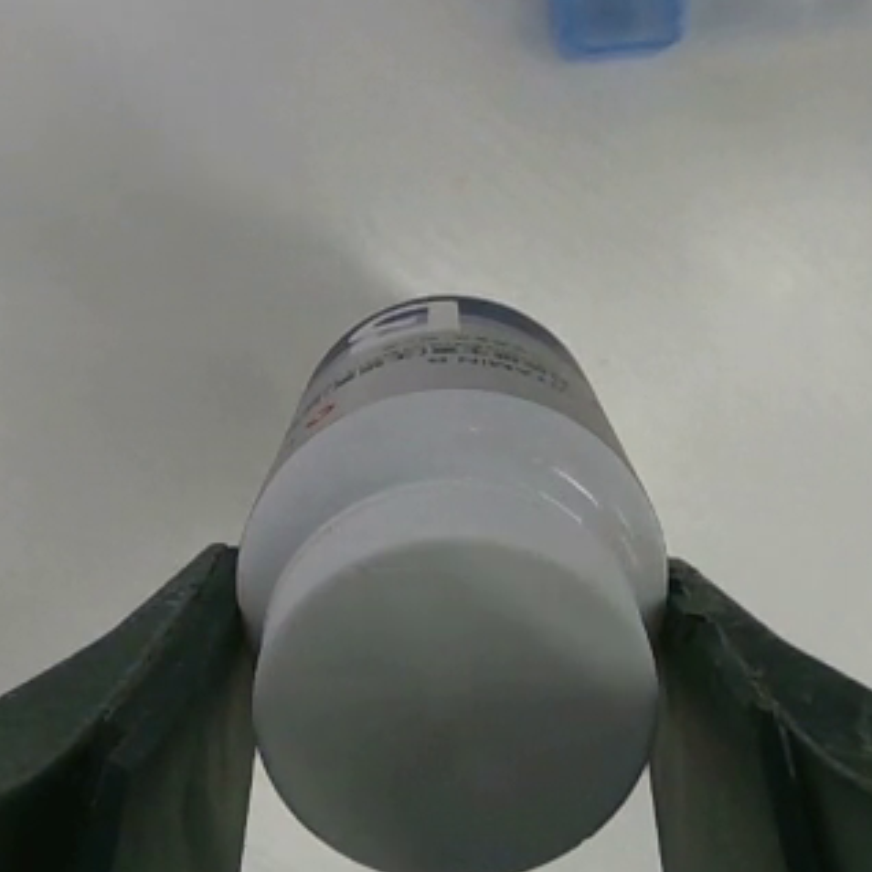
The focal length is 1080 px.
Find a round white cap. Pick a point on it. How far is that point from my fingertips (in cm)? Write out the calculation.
Where the fingertips would meet: pixel (449, 574), depth ≈ 14.9 cm
Round white cap: pixel (456, 695), depth ≈ 10.6 cm
Forward = object depth - fingertip depth = 10.6 - 14.9 = -4.3 cm
Right of the fingertips ≈ 0.2 cm
Down from the fingertips ≈ 0.7 cm
Straight-line distance = √(forward² + right² + down²) = √((-4.3)² + 0.2² + 0.7²) = 4.4 cm
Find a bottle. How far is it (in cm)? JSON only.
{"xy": [451, 579], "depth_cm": 10.3}
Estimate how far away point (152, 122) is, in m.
0.245
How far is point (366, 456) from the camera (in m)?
0.117
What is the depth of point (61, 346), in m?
0.248
